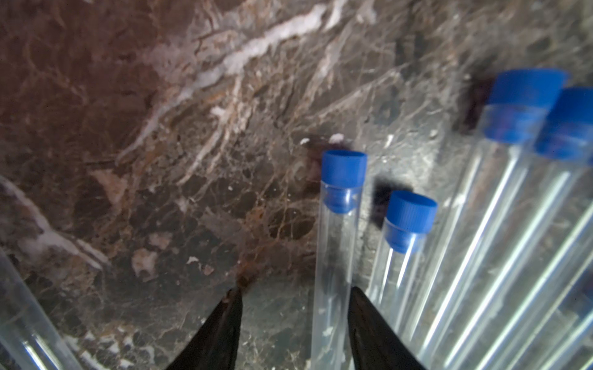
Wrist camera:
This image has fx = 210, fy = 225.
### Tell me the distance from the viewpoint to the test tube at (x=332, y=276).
approximately 3.8 inches

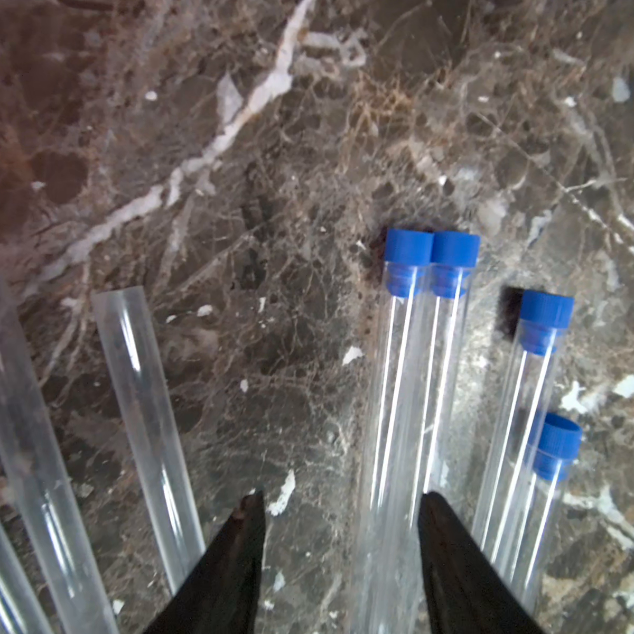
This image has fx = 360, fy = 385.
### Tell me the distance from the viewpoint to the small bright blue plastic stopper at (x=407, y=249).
approximately 4.5 inches

